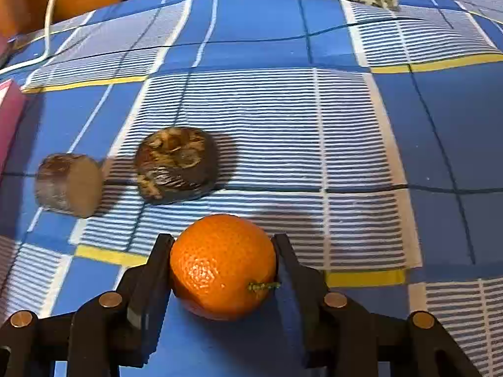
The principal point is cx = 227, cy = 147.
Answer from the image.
With axes x right, y down, z forward, give the vector in centimetres that goes from the camera to the cut brown cylinder.
Answer: (-7.9, 1.2, 14.3)
